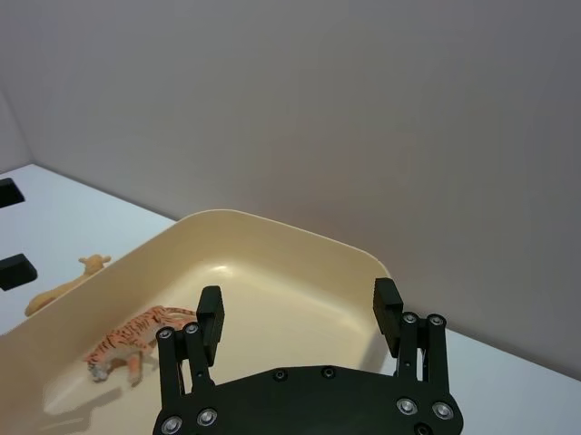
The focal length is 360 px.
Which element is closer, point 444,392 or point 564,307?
point 444,392

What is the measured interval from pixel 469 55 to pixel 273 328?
0.30 metres

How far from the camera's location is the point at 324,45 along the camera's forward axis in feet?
0.94

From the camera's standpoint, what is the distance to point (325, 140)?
33.2 cm

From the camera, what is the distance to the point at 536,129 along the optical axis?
239 millimetres

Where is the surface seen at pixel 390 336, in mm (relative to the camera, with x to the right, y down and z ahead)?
(43, 51, 152)

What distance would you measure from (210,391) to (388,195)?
0.26 metres

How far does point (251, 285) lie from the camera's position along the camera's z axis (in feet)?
1.39

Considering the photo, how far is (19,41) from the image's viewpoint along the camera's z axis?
525 mm

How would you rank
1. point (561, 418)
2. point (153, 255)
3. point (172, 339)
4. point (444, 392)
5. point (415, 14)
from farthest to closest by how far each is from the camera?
1. point (153, 255)
2. point (561, 418)
3. point (415, 14)
4. point (172, 339)
5. point (444, 392)

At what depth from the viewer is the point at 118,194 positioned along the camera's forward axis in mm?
597

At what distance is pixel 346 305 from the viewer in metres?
0.38

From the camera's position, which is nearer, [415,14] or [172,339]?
[172,339]

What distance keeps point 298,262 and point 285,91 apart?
0.18 m

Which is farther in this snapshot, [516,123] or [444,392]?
[516,123]

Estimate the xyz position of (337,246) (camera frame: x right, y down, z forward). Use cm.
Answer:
(4.8, 2.8, 36.1)

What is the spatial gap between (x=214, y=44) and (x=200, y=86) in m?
0.05

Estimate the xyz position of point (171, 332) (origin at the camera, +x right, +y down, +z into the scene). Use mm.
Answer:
(-49, 48, 148)

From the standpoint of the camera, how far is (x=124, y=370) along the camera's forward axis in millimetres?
335

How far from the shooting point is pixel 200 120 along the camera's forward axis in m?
0.41

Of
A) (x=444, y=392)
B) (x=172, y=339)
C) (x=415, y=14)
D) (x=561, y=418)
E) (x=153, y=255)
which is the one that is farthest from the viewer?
(x=153, y=255)

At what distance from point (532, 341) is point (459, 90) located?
0.24m

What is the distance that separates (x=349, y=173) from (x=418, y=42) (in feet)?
0.41
